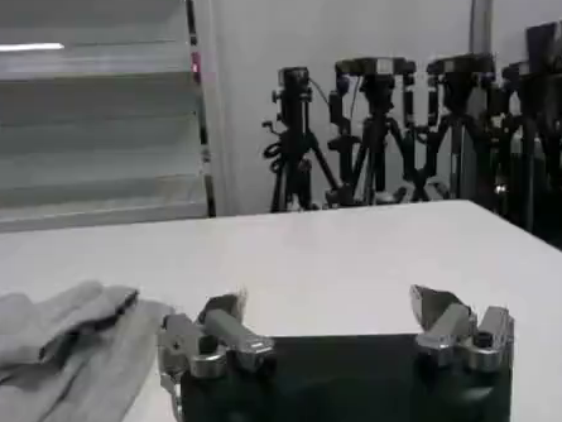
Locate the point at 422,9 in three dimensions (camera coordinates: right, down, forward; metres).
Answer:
(0.565, -0.804, 1.614)

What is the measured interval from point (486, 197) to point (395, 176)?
1.079ft

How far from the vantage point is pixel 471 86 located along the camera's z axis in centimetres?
124.6

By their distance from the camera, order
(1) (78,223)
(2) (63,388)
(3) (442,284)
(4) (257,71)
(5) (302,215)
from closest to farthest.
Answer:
(2) (63,388)
(3) (442,284)
(5) (302,215)
(1) (78,223)
(4) (257,71)

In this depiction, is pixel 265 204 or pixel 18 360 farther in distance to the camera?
pixel 265 204

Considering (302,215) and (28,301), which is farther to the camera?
(302,215)

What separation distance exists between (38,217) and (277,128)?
2.897 feet

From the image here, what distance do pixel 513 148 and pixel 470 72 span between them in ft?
1.069

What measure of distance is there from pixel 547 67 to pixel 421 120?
0.476 meters

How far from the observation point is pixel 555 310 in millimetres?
357

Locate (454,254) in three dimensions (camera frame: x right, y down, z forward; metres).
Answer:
(0.215, 0.054, 0.499)

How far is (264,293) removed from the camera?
1.476 feet

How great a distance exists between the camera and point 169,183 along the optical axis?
134.5 cm

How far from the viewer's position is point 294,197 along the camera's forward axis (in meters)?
1.186

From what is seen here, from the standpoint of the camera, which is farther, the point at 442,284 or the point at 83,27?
the point at 83,27

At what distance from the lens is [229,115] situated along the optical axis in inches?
63.11

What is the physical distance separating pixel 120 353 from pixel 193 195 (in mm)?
876

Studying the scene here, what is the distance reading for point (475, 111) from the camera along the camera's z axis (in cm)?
127.3

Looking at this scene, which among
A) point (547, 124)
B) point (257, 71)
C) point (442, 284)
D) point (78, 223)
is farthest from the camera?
point (257, 71)

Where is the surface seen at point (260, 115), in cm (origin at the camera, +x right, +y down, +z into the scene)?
(-7.4, -36.7, 162.7)

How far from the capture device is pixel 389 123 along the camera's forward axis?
1.255m

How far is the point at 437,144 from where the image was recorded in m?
1.379

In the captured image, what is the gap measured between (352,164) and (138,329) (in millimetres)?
987
